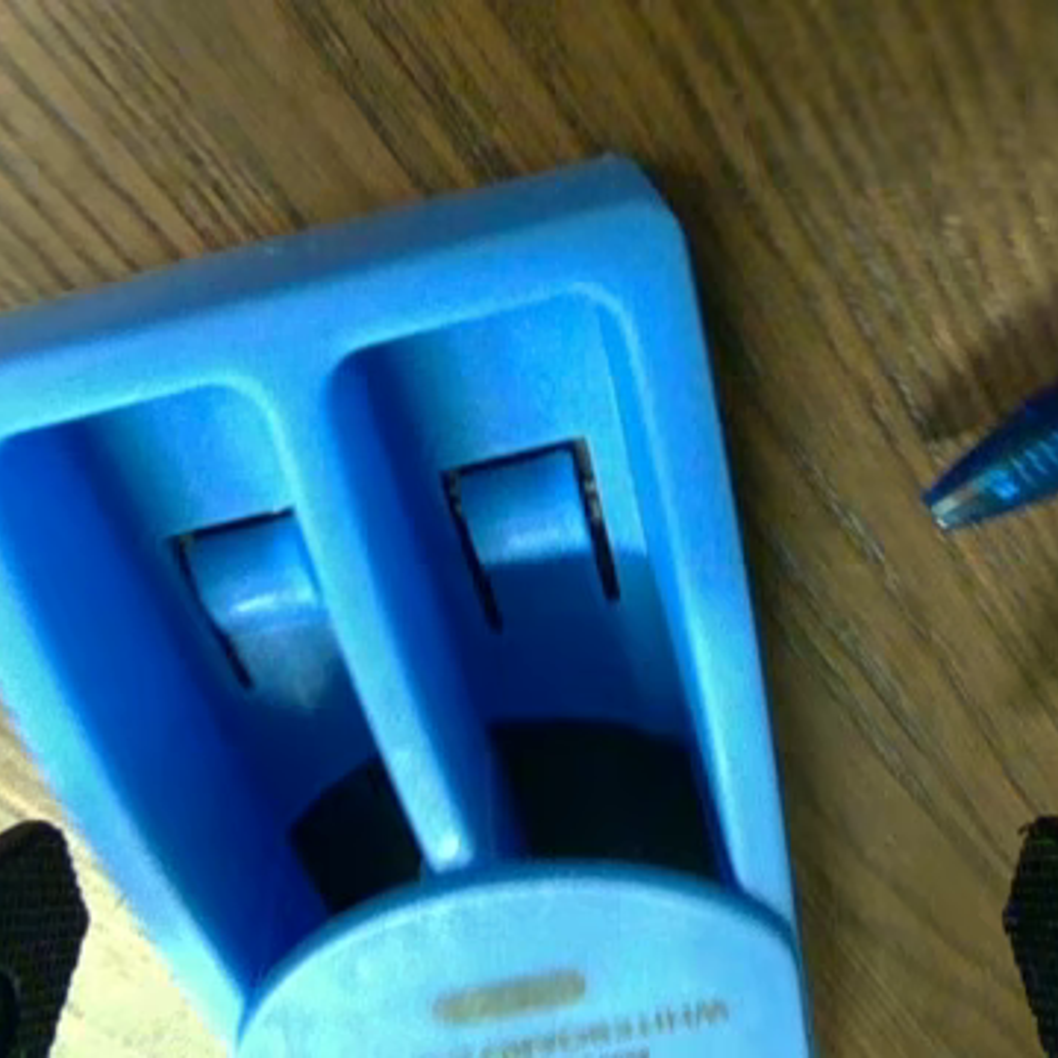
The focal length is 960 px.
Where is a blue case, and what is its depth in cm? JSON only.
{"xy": [315, 489], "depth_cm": 6.2}
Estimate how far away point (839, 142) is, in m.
0.074
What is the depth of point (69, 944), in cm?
9.2
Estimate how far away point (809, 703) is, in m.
0.103
